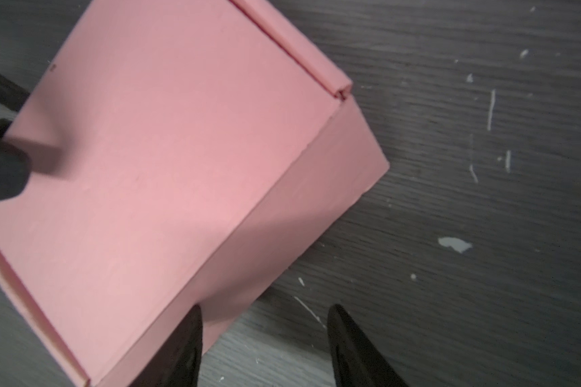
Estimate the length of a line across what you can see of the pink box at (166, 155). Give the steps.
Actual span ≈ 15.2 cm
Edges: (15, 306), (295, 28)
Span in the image = sqrt((295 - 15)^2 + (306 - 28)^2) = 395 px
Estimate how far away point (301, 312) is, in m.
0.12
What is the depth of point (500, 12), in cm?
9.8
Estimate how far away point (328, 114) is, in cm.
7.1
